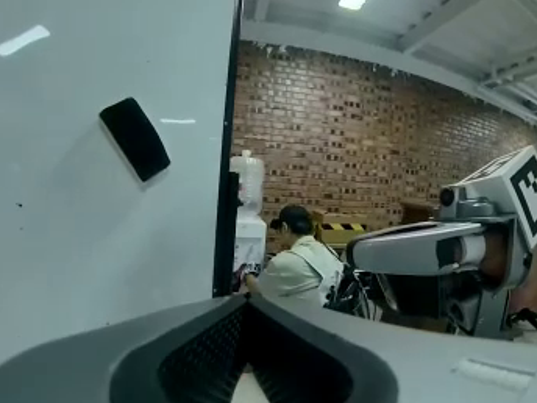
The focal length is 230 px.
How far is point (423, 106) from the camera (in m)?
2.531
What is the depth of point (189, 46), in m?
0.380
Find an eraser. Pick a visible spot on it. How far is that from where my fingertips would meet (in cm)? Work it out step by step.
Where the fingertips would meet: at (263, 293), depth: about 11.0 cm
Eraser: at (135, 139), depth: about 30.2 cm
Forward = object depth - fingertip depth = 30.2 - 11.0 = 19.2 cm
Right of the fingertips: about -16.2 cm
Down from the fingertips: about -11.6 cm
Straight-line distance = sqrt(forward^2 + right^2 + down^2) = sqrt(19.2^2 + (-16.2)^2 + (-11.6)^2) = 27.7 cm
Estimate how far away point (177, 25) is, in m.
0.362
